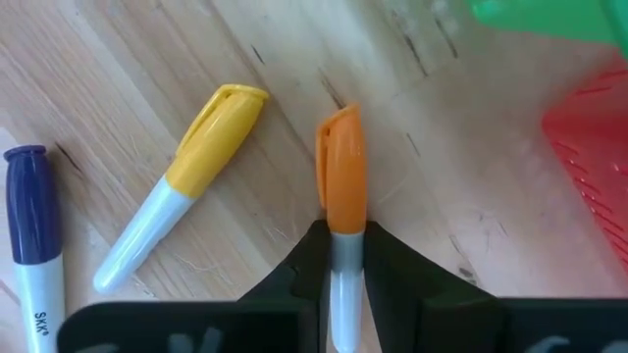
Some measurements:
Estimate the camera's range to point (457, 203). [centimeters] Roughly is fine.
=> 10 cm
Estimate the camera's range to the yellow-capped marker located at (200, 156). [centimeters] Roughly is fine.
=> 8 cm
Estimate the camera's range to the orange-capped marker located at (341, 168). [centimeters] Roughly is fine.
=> 9 cm
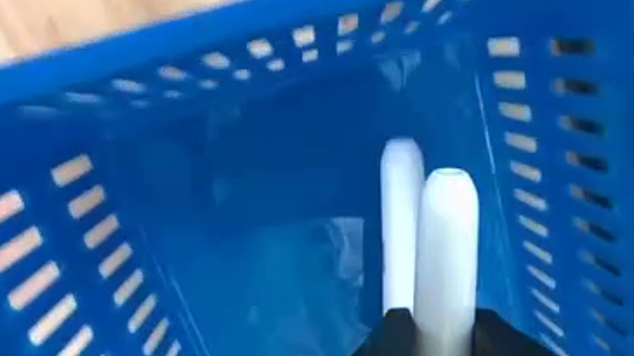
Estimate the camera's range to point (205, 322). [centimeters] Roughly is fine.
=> 15 cm
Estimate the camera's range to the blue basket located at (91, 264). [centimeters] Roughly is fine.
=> 12 cm
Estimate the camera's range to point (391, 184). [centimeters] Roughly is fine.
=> 13 cm
